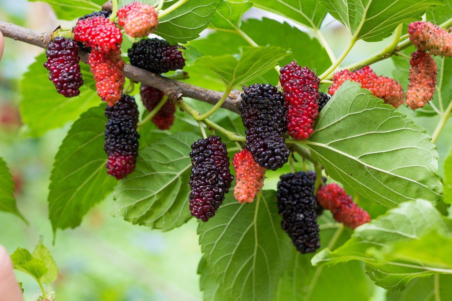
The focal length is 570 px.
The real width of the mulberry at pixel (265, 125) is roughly 13 millimeters.
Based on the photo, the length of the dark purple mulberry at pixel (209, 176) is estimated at 27 millimeters.
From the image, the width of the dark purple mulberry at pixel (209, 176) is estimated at 13 millimeters.
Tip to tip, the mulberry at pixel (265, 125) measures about 27 millimeters.
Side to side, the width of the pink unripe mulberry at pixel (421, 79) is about 9 millimeters.
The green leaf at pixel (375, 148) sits 181 millimeters from the camera.
